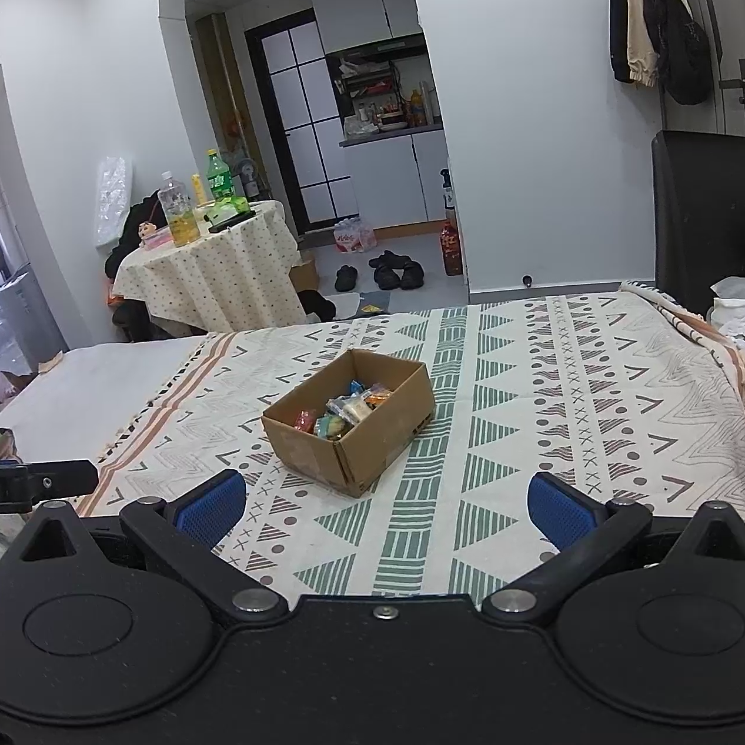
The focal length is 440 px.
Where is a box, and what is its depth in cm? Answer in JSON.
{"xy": [348, 464], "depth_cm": 50.9}
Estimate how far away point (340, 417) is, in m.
0.619
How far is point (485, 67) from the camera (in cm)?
134.8
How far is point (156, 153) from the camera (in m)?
1.706
